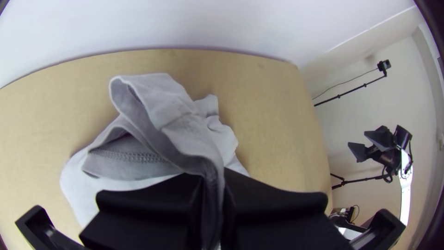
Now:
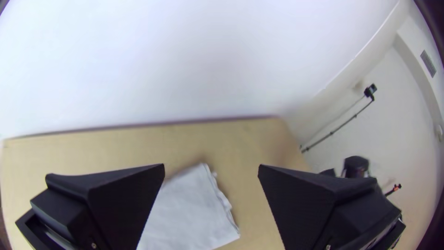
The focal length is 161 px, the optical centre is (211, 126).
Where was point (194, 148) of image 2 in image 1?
[199, 77]
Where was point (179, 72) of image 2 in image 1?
out of view
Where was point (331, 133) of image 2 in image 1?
[339, 95]
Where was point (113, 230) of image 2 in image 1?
on the gripper
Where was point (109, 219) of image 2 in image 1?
on the gripper
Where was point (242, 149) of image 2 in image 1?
[255, 87]
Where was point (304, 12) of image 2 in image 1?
out of view
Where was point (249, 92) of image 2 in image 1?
[268, 22]
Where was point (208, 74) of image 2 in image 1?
out of view
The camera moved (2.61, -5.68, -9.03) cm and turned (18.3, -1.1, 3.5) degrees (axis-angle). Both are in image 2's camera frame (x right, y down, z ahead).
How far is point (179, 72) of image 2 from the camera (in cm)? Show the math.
In image 1: out of view, so can't triangulate
Depth by eye ≈ 32.3 cm
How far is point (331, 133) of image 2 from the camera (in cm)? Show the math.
In image 1: (339, 95)
Lens distortion: too large to triangulate
Depth by eye ≈ 122.1 cm
